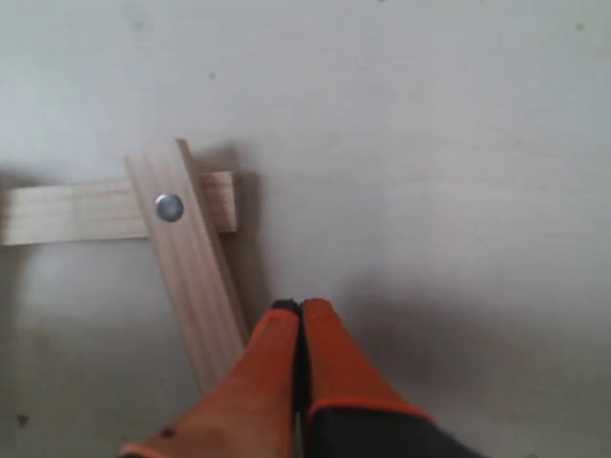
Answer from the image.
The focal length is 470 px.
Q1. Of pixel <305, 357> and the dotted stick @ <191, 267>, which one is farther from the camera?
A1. the dotted stick @ <191, 267>

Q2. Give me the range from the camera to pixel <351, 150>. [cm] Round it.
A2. approximately 14 centimetres

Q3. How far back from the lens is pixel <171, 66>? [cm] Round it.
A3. approximately 15 centimetres

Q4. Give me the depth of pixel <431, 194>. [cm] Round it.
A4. approximately 13 centimetres

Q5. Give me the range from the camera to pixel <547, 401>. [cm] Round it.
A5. approximately 13 centimetres

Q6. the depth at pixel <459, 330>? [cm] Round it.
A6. approximately 13 centimetres

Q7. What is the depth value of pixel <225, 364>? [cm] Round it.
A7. approximately 13 centimetres

